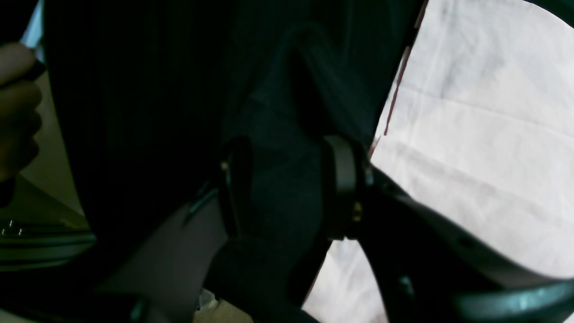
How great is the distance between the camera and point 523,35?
231 millimetres

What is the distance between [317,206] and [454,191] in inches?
4.86

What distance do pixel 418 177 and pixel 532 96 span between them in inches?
5.00

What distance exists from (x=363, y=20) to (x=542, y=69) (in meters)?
0.174

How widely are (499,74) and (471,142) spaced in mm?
74

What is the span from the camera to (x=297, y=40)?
245 mm

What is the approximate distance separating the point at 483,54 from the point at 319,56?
161 mm

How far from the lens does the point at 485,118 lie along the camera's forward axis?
0.224 m

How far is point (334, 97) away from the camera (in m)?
0.245

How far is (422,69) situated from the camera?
24.6 centimetres

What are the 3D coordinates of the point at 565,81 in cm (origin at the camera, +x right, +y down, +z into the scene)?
(24.8, -7.4, 21.5)

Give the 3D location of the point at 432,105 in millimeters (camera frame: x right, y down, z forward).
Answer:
(137, -57, 237)

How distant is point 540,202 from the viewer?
201mm

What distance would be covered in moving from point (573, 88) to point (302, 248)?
0.284 meters

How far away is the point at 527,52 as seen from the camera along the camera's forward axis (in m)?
0.227

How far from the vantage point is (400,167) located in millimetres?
231

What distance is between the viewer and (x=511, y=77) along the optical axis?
0.742ft

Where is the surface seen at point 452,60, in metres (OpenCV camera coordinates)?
(0.161, -0.103, 0.242)
